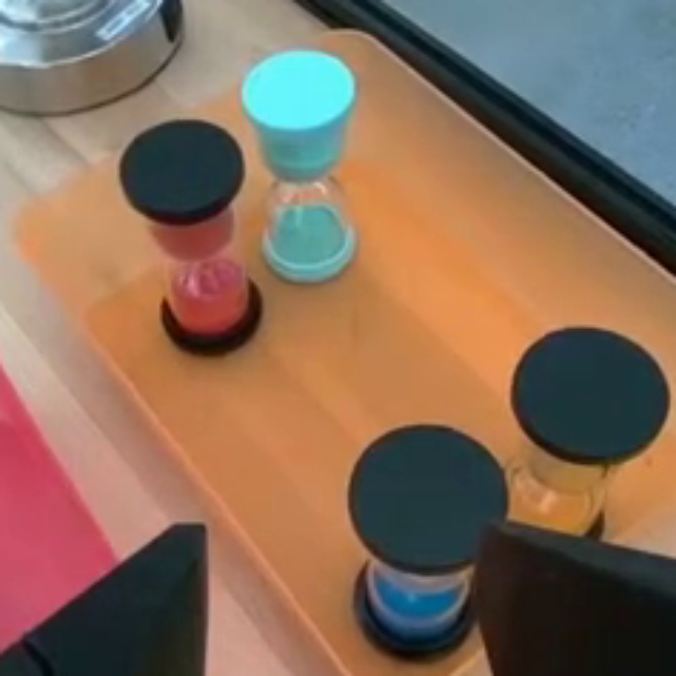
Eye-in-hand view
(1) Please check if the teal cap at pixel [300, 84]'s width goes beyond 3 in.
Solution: no
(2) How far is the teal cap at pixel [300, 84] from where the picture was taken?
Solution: 14.3 in
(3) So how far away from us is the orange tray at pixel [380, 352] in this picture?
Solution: 16.3 in
